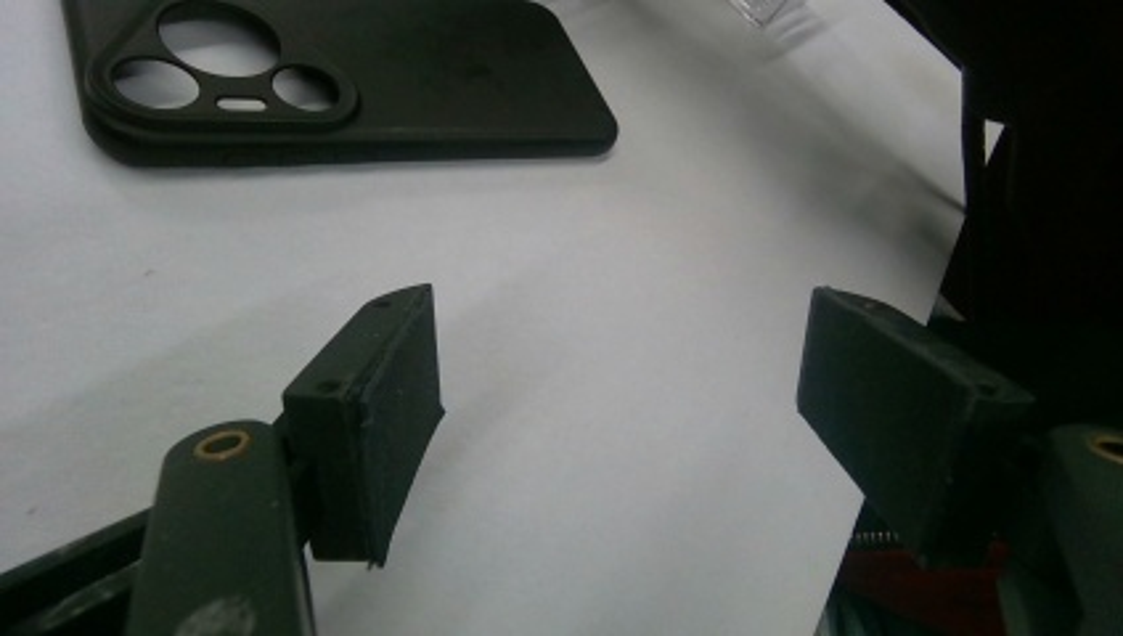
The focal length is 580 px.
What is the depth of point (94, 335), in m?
0.122
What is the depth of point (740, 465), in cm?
18.2
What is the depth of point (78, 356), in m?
0.119
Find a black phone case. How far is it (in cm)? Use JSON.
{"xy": [456, 78], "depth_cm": 19.6}
